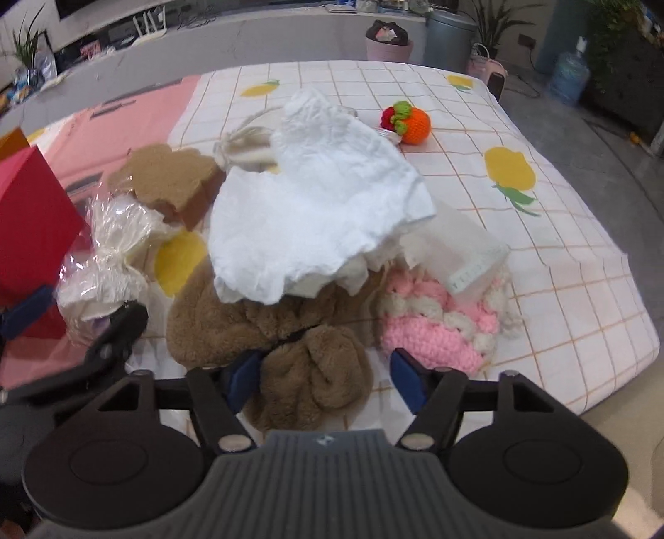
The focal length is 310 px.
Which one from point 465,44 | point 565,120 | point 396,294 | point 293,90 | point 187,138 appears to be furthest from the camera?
point 565,120

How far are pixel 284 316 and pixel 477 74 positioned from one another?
1747mm

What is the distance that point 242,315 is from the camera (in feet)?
0.396

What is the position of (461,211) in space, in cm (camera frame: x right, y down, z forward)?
(12.1, -6.2, 26.0)

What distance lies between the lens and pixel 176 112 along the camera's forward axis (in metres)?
0.350

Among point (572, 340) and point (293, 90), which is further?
point (293, 90)

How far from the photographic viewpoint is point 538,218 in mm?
263

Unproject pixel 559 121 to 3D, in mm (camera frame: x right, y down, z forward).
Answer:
(1364, -934, 1280)

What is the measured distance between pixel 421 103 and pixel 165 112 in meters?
0.359

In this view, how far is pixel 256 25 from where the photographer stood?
1111mm

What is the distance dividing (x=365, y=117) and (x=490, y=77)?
1.195 meters

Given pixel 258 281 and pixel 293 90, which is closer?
pixel 258 281

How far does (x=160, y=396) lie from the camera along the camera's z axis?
75 millimetres

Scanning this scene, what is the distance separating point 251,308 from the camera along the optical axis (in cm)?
11.8

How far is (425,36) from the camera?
116.8 cm

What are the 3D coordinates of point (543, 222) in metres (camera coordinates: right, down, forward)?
(0.221, -0.058, 0.261)

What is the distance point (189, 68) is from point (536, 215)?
1.699 m

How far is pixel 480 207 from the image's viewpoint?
0.264 meters

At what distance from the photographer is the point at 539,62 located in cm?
147.3

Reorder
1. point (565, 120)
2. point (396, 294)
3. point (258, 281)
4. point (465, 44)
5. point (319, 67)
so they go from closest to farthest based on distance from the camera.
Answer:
1. point (258, 281)
2. point (396, 294)
3. point (319, 67)
4. point (465, 44)
5. point (565, 120)

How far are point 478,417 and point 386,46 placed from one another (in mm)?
1346

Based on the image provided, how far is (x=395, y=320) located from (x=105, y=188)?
330mm
